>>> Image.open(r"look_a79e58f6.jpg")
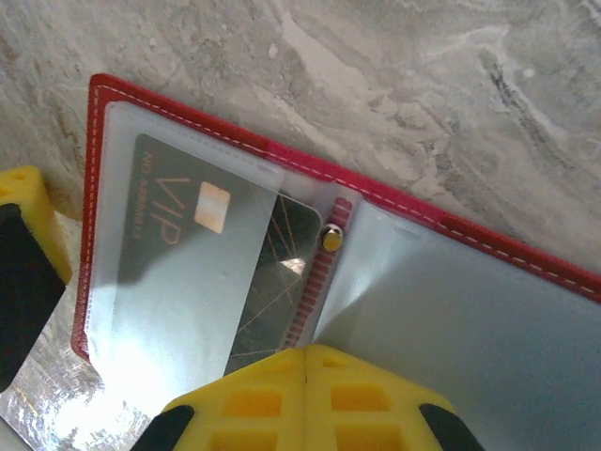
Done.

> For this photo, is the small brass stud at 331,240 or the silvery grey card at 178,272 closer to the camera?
small brass stud
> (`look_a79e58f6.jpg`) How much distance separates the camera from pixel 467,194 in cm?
7.5
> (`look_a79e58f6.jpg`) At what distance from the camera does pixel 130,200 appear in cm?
10.9
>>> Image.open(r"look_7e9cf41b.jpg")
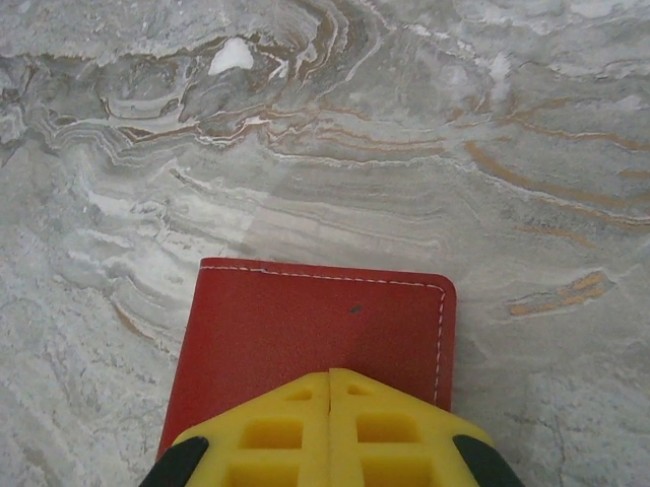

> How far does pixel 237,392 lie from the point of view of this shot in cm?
9.8
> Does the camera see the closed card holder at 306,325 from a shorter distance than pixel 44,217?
yes
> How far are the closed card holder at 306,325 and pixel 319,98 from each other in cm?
7.3
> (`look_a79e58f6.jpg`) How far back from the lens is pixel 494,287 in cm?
7.4
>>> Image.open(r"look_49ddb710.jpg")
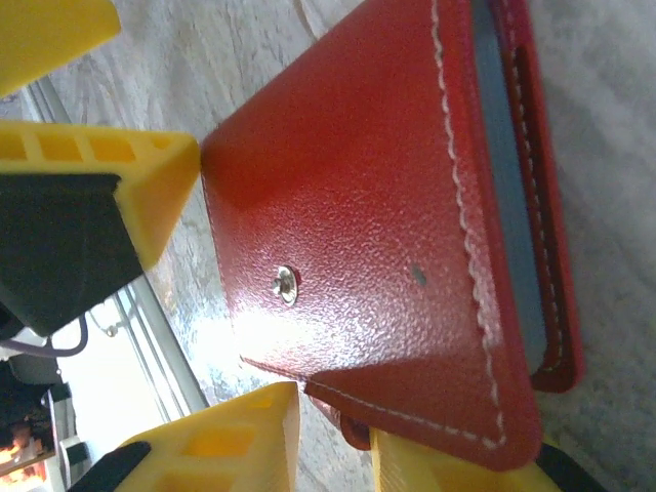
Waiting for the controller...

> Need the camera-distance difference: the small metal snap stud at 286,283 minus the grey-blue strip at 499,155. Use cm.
3.3
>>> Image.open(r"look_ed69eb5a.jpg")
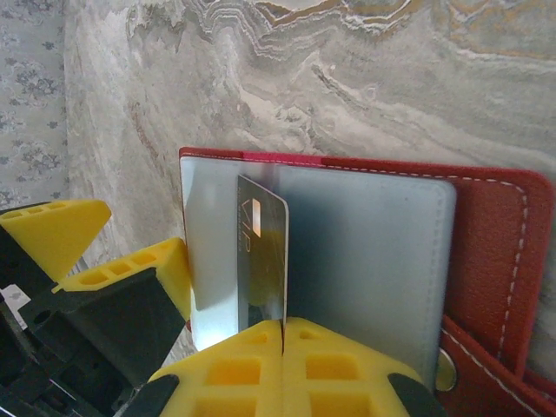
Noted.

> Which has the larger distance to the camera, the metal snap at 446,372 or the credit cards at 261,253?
credit cards
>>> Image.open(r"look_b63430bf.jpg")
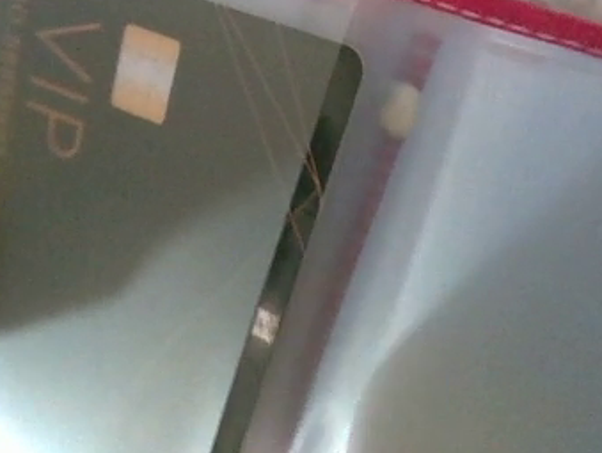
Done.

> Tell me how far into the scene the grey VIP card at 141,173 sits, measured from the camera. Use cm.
10.4
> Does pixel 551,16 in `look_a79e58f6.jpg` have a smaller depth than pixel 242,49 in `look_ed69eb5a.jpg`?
yes
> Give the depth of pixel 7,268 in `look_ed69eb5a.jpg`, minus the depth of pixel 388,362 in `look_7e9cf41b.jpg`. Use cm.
11.6
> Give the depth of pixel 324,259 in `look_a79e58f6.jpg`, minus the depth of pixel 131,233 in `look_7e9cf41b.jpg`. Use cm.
-4.8
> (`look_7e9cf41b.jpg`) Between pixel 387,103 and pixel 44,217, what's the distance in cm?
13.8
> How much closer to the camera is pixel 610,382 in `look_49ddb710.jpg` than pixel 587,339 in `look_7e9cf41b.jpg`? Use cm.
2.1
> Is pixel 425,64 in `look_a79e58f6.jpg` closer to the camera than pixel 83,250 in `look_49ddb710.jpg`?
yes
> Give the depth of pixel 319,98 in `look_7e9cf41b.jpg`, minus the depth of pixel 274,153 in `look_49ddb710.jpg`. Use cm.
3.7
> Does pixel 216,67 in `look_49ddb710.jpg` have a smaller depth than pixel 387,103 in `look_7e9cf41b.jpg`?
no
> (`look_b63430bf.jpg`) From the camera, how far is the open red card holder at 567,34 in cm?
8.2
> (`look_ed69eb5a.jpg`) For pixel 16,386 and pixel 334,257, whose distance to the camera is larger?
pixel 16,386
